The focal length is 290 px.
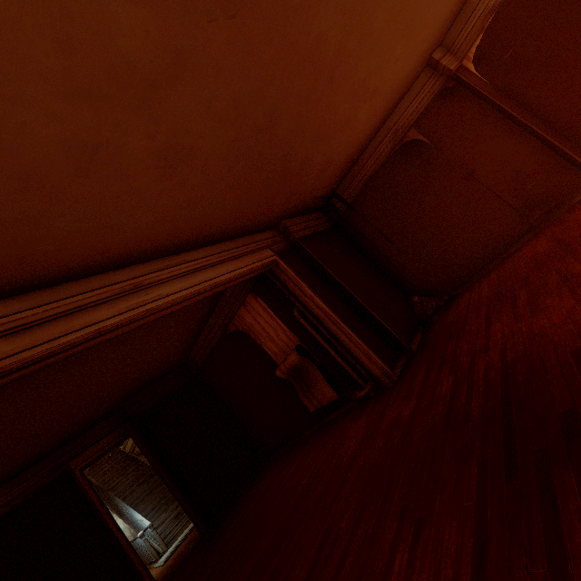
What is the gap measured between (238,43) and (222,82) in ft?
1.12

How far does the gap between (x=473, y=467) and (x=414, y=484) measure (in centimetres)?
59

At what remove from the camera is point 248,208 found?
16.2ft

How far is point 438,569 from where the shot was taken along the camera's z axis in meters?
1.72

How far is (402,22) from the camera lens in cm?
420

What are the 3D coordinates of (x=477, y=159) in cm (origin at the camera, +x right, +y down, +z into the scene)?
(378, -266, 589)

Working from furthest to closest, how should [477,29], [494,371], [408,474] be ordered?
1. [477,29]
2. [494,371]
3. [408,474]

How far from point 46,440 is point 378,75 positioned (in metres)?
9.38

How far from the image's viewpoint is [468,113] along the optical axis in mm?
5762

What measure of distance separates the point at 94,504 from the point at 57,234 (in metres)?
6.90

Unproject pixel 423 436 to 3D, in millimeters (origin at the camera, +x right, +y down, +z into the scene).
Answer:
(1378, 1510, 3010)

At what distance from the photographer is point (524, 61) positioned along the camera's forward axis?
502 centimetres

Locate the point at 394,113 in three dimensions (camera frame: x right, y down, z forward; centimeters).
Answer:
(226, -385, 631)

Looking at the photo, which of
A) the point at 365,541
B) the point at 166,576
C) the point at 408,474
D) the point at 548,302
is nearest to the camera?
the point at 365,541

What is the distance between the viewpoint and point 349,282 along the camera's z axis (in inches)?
248

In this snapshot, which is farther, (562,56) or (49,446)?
(49,446)

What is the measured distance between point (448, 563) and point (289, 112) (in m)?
4.61

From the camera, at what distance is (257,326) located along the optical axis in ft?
22.8

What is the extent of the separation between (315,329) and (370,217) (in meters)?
3.25

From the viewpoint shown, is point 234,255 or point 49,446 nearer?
point 234,255

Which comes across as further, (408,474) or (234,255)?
(234,255)

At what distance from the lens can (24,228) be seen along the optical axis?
2.49 meters

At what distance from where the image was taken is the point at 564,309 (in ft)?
9.40
